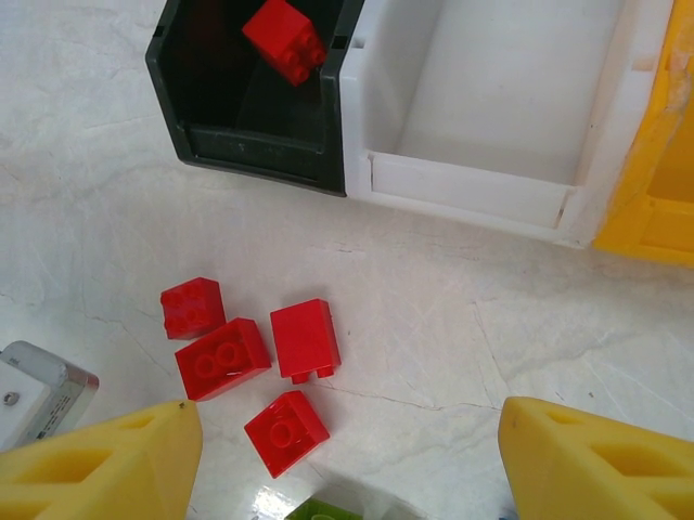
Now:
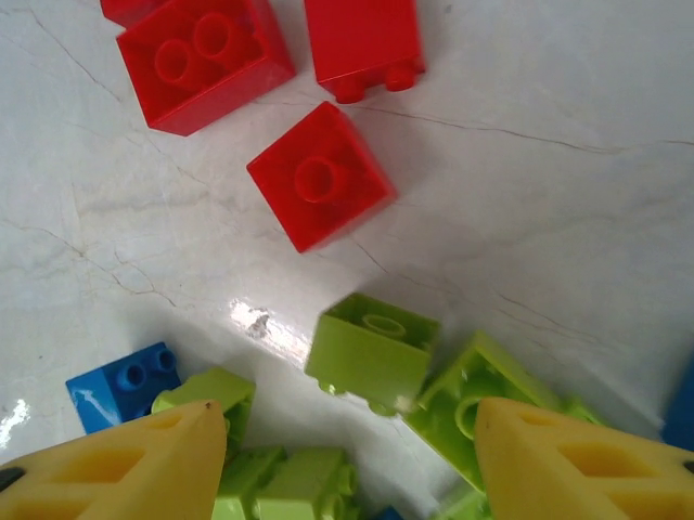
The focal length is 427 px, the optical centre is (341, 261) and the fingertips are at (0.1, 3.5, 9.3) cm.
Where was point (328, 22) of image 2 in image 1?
[285, 346]
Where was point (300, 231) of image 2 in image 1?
[274, 465]
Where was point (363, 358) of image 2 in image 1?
out of view
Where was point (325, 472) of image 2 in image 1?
out of view
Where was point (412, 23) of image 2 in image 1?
[327, 349]
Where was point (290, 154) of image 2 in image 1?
[267, 420]
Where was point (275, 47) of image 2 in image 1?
[259, 358]
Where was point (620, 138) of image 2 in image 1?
[441, 401]
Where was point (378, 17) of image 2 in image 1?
[311, 345]
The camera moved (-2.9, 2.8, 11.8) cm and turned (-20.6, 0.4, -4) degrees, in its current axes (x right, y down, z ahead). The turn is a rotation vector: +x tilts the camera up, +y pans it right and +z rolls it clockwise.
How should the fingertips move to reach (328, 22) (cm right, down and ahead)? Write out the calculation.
Same point in image 1: (285, 346)
Lens distortion: small
Without the rotation = (285, 346) rotated by (20.6, -0.4, 4) degrees = (282, 187)
Shift in y = 187 − 22 = 165 px
Pixels from centre = 187 − 261 = -74 px
Depth = (focal length × move down − pixels from centre × move ahead) ÷ shift = (427 × 2.8 − (-74) × 11.8) ÷ 165 = (1195.6 − (-873.2)) ÷ 165 = 2068.8 ÷ 165 = 12.5 cm
Right of the camera = (x − centre x) × depth ÷ focal length = (328 − 341) × 12.5 ÷ 427 = -0.4 cm
Down from the camera = (y − centre y) × depth ÷ focal length = (22 − 261) × 12.5 ÷ 427 = -7.0 cm
Offset = (right, down, depth) − fingertips = (-0.4, -7.0, 12.5) − (0.1, 3.5, 9.3) = (-0.5, -10.5, 3.2) cm
Is that point where the fingertips would close? no
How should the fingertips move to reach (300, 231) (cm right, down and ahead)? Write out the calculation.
Same point in image 1: (274, 465)
Lens distortion: small
Without the rotation = (274, 465) rotated by (20.6, -0.4, 4) degrees = (270, 293)
Shift in y = 293 − 231 = 62 px
Pixels from centre = 293 − 261 = 32 px
Depth = (focal length × move down − pixels from centre × move ahead) ÷ shift = (427 × 2.8 − 32 × 11.8) ÷ 62 = (1195.6 − 377.6) ÷ 62 = 818 ÷ 62 = 13.2 cm
Right of the camera = (x − centre x) × depth ÷ focal length = (300 − 341) × 13.2 ÷ 427 = -1.3 cm
Down from the camera = (y − centre y) × depth ÷ focal length = (231 − 261) × 13.2 ÷ 427 = -0.9 cm
Offset = (right, down, depth) − fingertips = (-1.3, -0.9, 13.2) − (0.1, 3.5, 9.3) = (-1.4, -4.4, 3.9) cm
Is that point where the fingertips would close? no
